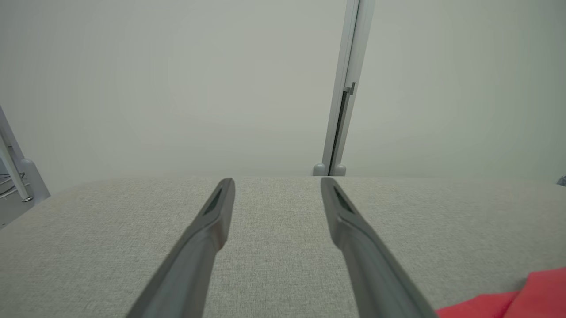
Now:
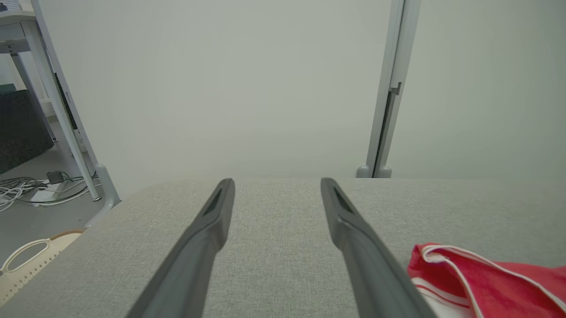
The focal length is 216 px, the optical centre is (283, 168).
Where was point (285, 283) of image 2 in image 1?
[209, 296]
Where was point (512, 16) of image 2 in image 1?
[457, 24]
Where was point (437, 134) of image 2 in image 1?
[388, 135]
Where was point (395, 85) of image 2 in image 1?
[349, 85]
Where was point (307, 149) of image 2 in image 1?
[263, 146]
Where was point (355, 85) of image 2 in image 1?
[311, 82]
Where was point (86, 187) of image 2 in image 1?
[13, 186]
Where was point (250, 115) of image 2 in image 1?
[202, 108]
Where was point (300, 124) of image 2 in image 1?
[255, 120]
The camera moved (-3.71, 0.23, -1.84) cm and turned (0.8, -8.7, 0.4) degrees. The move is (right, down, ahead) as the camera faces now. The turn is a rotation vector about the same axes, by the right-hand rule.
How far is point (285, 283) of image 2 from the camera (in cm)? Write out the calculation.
Match in image 1: (209, 296)
Lens distortion: small
Without the rotation = (209, 296) rotated by (-0.8, 8.7, -0.4) degrees = (245, 295)
Disparity in x = 245 - 285 = -40 px
Pixels from centre = 245 - 283 = -38 px
Depth = (focal length × move right - pixels from centre × move ahead) / disparity = (216 × (-3.71) - (-38) × (-1.84)) / (-40) = (-801.36 - 69.92) / (-40) = -871.28 / (-40) = 21.8 cm
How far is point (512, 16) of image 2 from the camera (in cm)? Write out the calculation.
Match in image 1: (457, 24)
Lens distortion: too large to triangulate
Depth ≈ 51.0 cm
